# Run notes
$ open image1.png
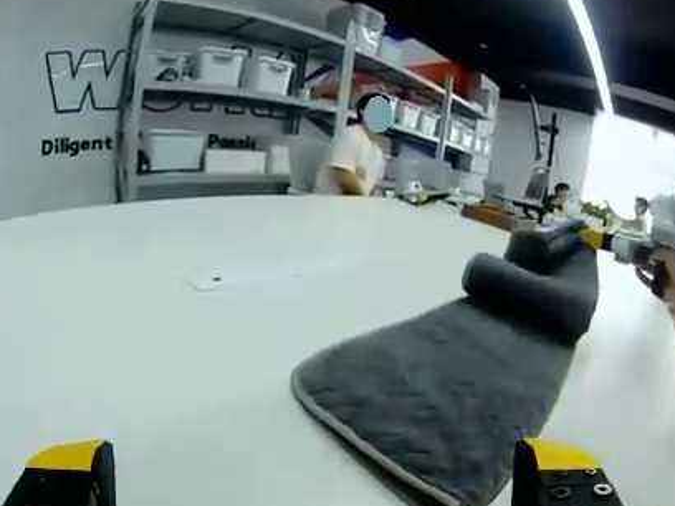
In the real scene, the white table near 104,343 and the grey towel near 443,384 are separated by 0.279 metres, point to point.
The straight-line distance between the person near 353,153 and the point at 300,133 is 1.403 metres.
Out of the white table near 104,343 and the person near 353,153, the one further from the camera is the person.
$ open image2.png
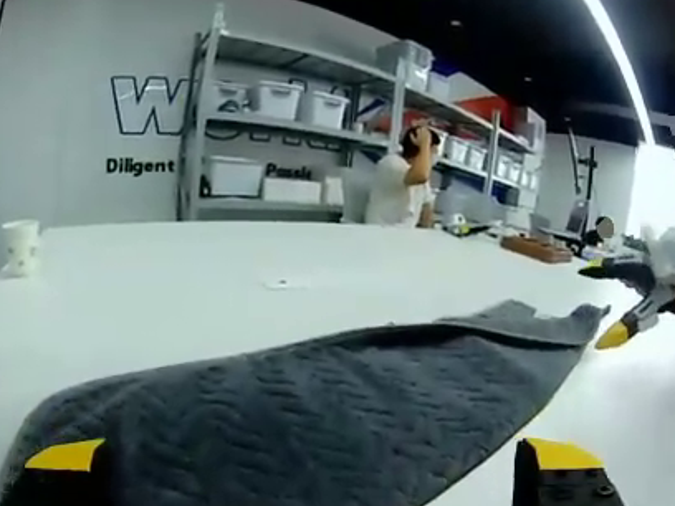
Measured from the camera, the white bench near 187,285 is 0.470 metres away.
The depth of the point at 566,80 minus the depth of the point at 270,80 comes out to 0.782 metres.
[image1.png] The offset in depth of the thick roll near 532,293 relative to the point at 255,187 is -2.314 metres.
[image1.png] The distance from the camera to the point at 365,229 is 0.818 metres.
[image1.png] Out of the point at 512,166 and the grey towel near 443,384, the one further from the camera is the point at 512,166.
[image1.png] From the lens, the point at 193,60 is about 1.834 metres away.
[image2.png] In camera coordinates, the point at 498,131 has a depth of 3.765 metres.
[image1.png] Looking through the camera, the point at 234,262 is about 0.476 metres away.
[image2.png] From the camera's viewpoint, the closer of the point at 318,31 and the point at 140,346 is the point at 140,346.
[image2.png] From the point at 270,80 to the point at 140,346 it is 2.905 metres.
